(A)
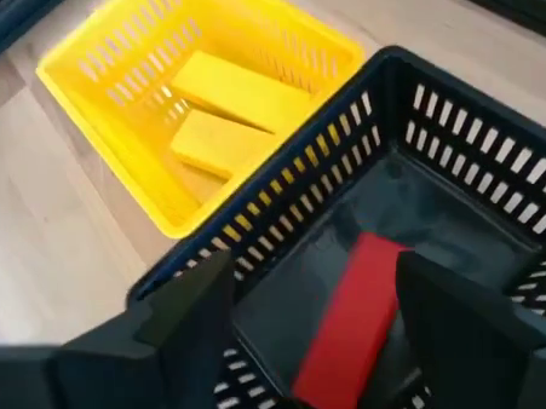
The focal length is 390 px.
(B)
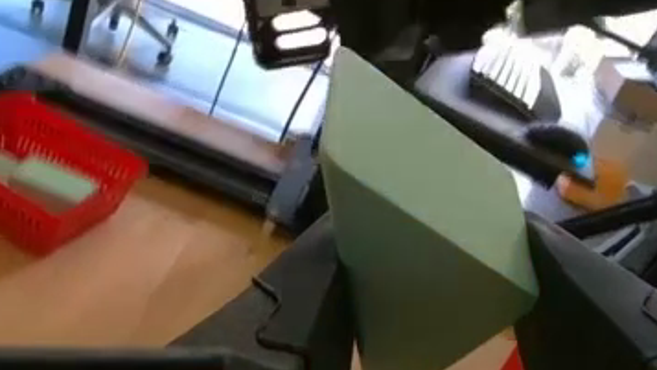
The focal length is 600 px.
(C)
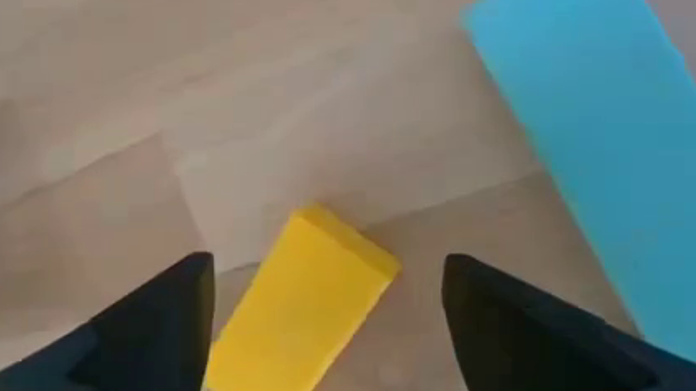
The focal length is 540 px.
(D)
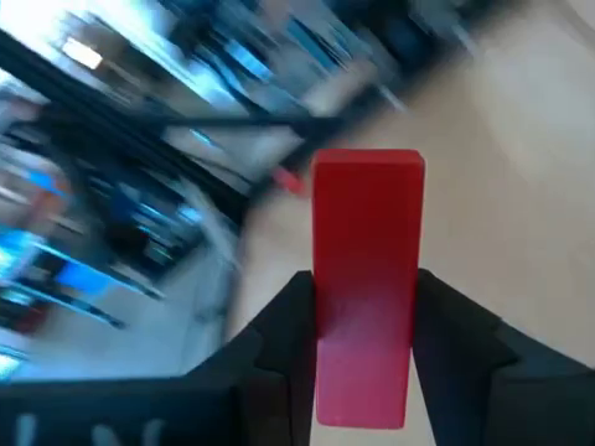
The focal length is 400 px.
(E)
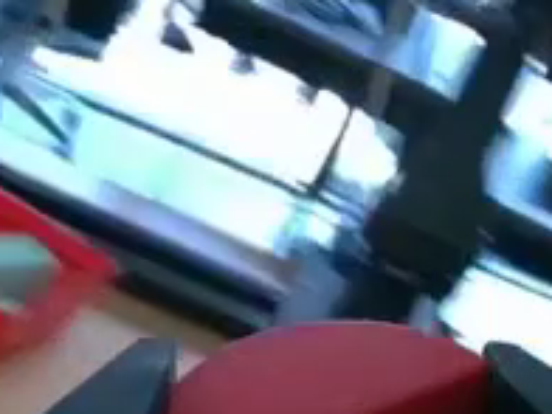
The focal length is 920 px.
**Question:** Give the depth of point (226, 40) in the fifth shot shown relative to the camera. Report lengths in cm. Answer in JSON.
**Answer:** {"estimate_cm": 116.8}

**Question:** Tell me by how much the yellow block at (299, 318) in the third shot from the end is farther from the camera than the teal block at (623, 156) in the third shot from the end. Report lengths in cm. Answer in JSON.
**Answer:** {"estimate_cm": 2.3}

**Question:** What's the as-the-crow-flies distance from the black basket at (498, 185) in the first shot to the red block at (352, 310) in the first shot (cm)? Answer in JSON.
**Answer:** {"estimate_cm": 8.3}

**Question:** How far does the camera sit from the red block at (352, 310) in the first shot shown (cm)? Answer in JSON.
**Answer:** {"estimate_cm": 16.4}

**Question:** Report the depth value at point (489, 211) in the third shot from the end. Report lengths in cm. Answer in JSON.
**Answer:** {"estimate_cm": 13.7}

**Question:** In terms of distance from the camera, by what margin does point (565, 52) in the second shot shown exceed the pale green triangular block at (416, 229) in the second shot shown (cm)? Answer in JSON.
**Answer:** {"estimate_cm": 325.1}

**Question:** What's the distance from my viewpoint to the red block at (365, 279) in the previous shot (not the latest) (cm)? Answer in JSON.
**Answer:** {"estimate_cm": 9.1}

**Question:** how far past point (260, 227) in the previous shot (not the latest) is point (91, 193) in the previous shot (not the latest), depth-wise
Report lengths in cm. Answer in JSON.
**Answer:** {"estimate_cm": 13.6}

